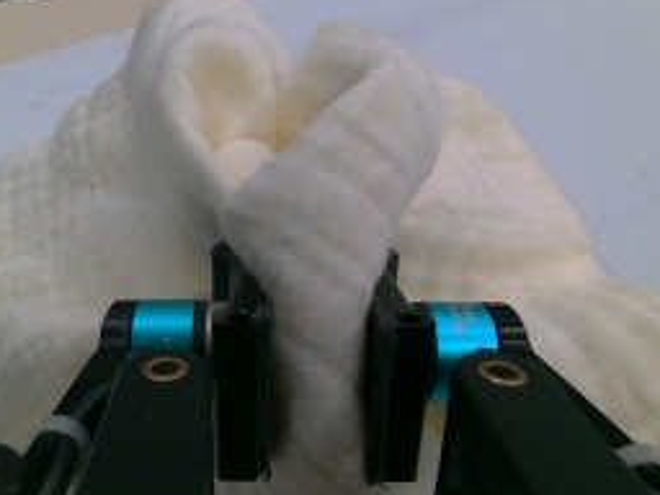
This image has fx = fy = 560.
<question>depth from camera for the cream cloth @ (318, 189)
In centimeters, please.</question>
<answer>It's 9.5 cm away.</answer>
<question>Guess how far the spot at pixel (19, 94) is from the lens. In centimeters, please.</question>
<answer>The camera is 23.7 cm from the spot at pixel (19, 94).</answer>
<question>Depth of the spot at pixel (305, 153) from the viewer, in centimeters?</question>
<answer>The camera is 9.6 cm from the spot at pixel (305, 153).</answer>
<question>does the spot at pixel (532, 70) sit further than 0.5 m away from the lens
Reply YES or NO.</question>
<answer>NO.</answer>
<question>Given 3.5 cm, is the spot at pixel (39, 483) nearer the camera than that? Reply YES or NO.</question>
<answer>NO.</answer>
